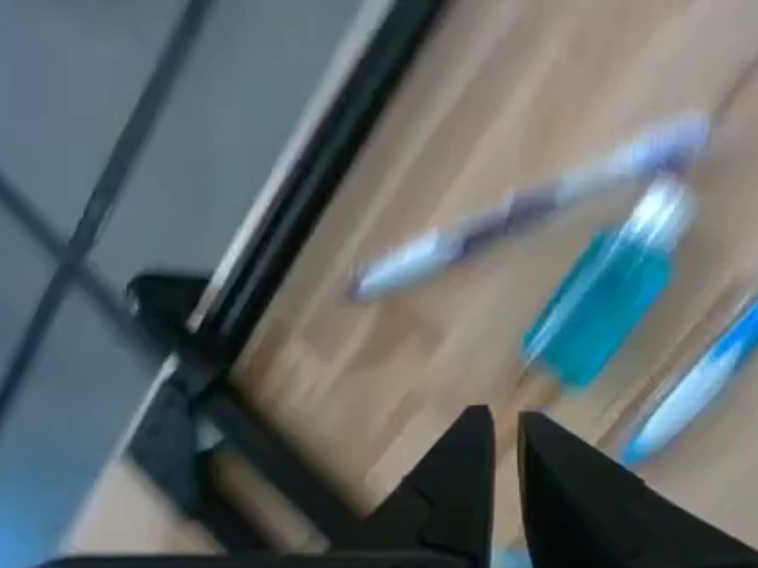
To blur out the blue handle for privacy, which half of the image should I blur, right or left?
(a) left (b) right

(b)

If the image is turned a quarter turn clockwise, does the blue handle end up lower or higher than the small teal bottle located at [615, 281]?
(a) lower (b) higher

(a)

